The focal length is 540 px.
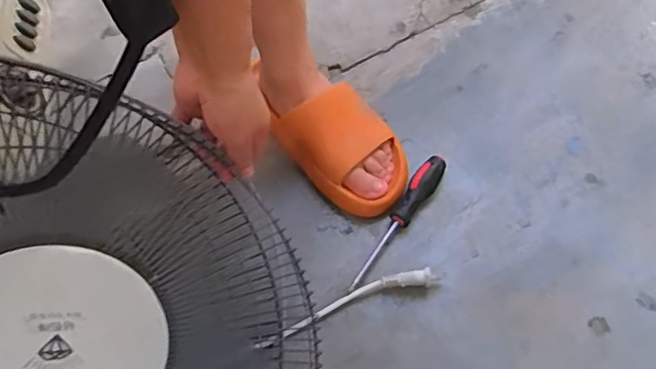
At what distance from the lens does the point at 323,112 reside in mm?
620

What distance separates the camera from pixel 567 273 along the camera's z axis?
1.862 feet

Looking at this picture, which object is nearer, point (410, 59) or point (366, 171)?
point (366, 171)

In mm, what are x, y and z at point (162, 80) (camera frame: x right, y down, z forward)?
(-215, -139, 773)

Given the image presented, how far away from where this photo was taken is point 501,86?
2.363ft

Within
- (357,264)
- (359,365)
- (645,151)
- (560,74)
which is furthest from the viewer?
(560,74)

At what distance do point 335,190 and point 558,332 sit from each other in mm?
282

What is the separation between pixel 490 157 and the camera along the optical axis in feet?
2.124

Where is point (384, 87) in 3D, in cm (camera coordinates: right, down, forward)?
(7.8, -13.0, 72.4)

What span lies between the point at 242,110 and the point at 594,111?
1.589ft

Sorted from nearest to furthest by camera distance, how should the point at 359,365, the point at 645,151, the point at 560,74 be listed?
the point at 359,365
the point at 645,151
the point at 560,74

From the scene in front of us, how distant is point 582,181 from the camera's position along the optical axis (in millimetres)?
629

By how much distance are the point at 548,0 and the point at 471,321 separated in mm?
555

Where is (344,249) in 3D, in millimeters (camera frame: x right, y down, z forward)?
(20, 70, 596)

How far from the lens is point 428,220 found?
611 mm

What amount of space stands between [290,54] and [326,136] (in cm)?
9.6

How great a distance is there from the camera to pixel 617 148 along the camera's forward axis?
65.8 centimetres

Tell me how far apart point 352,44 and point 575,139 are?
12.97 inches

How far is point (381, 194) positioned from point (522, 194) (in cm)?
16.9

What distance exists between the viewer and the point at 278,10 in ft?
1.811

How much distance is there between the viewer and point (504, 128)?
68.0 centimetres

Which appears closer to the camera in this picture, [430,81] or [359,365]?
[359,365]

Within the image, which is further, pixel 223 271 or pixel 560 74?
pixel 560 74
